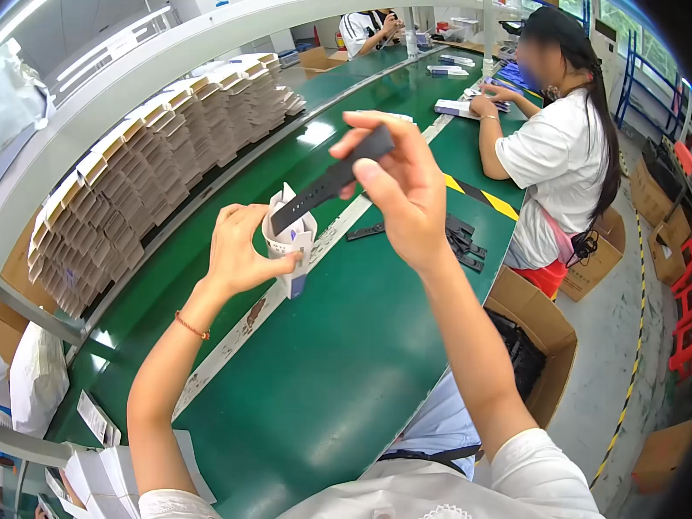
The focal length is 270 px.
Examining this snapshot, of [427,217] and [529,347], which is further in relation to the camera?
[529,347]

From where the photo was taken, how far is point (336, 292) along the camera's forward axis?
0.478 meters

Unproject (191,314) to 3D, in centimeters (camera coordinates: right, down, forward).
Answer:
(-17.4, 6.3, 26.1)

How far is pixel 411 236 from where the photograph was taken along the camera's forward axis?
0.596ft

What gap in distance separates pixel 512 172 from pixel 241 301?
0.667 meters

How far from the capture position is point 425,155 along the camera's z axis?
0.165 m

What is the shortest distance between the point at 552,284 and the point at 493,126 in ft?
2.003

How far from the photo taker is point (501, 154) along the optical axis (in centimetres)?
50.9

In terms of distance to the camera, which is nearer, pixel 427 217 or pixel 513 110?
pixel 427 217

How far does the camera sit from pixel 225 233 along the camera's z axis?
27.4cm

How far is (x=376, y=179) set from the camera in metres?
0.164

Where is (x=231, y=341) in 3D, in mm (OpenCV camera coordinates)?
(-205, 149, 435)

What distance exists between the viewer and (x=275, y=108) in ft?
2.513

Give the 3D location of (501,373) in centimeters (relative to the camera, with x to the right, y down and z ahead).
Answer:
(17.3, 12.1, 23.5)

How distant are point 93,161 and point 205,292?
58.8 centimetres

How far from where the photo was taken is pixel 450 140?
68.2 centimetres

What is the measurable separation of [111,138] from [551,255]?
4.496ft

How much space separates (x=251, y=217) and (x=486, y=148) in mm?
577

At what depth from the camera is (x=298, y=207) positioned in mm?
226

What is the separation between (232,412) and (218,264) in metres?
0.278
